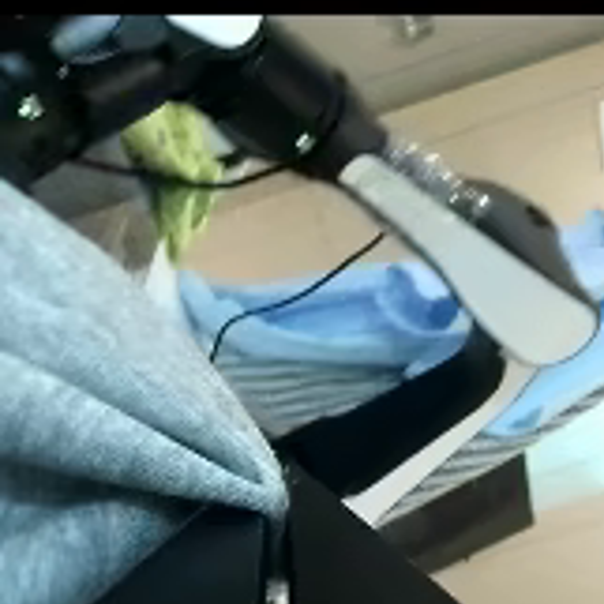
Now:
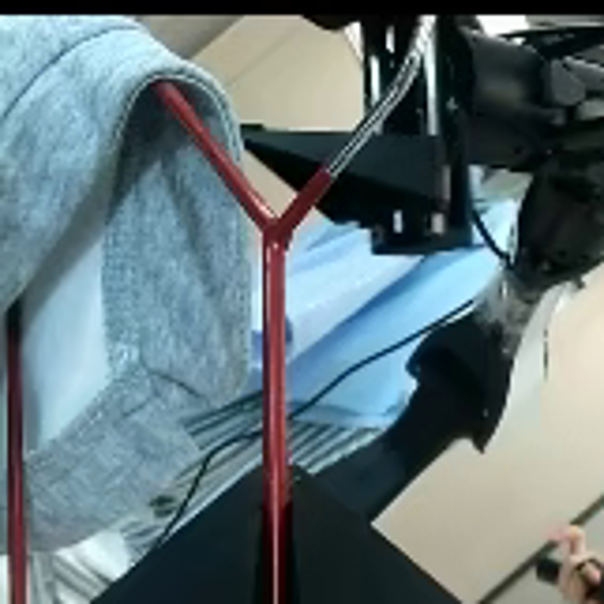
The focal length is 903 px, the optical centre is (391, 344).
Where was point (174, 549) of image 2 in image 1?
on the gripper
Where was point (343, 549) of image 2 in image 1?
on the gripper
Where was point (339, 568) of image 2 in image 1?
on the gripper
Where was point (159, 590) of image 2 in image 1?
on the gripper
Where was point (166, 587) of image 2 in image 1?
on the gripper
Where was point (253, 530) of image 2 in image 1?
on the gripper
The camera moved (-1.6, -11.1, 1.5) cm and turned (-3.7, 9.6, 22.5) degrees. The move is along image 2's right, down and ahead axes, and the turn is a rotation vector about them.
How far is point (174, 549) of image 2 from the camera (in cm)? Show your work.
Same point in image 1: it moves with the camera, so can't triangulate
Depth by eye ≈ 12.0 cm
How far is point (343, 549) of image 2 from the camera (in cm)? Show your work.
Same point in image 1: it moves with the camera, so can't triangulate
Depth by eye ≈ 12.3 cm
